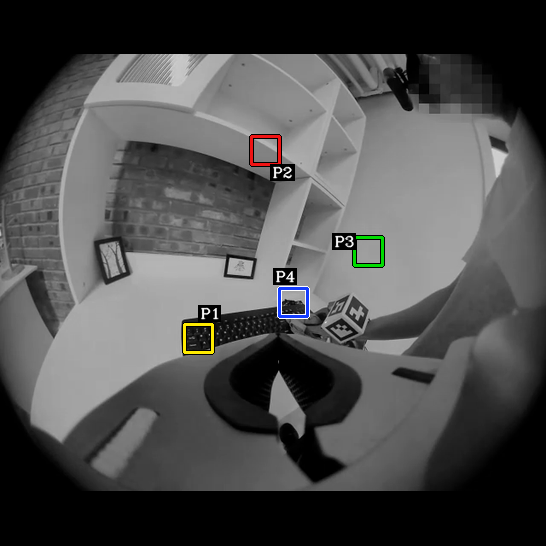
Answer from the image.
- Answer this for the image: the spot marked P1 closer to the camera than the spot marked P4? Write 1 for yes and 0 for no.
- 1
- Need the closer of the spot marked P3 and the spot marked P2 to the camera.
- That would be the spot marked P2.
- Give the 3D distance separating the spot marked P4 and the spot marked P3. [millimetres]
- It's about 499 mm.
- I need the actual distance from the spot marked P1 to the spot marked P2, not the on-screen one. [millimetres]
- Around 537 mm, point to point.
